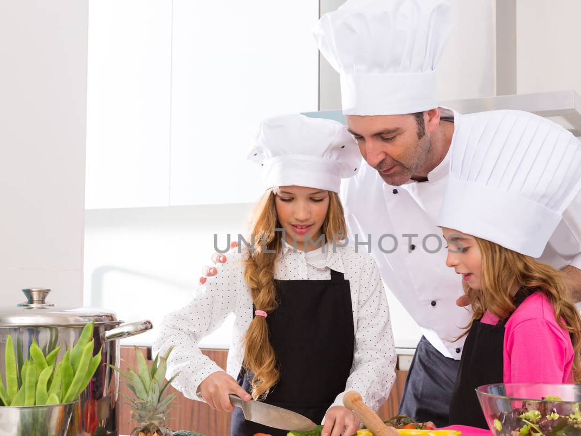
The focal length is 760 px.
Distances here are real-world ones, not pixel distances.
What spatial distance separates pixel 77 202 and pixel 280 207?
16.5 inches

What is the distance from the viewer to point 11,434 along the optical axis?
35.3 inches

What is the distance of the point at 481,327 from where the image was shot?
1.26 meters

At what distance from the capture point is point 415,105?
1581 mm

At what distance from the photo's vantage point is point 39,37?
1.51 meters

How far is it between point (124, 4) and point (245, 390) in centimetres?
205

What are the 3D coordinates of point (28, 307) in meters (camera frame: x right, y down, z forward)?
(-0.37, 0.13, 1.09)

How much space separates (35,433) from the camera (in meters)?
0.90

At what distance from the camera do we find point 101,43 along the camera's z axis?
3.17 metres

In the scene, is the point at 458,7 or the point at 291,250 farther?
the point at 458,7

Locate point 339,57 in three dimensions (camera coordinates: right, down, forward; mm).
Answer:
(102, -337, 1605)

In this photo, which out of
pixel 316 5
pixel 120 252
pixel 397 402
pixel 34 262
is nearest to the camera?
pixel 34 262

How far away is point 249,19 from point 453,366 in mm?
1714

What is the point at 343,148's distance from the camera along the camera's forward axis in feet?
5.54

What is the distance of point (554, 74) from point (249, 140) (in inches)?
45.4

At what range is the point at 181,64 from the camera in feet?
9.90

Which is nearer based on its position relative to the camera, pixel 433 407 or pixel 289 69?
pixel 433 407

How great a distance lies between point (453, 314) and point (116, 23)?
2.05m

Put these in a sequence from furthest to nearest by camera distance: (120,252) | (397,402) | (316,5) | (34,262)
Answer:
(120,252), (316,5), (397,402), (34,262)

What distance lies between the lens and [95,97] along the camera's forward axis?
125 inches

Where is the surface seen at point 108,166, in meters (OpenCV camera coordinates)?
(-0.74, -0.21, 3.16)

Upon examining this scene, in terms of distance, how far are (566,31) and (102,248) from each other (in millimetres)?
2222
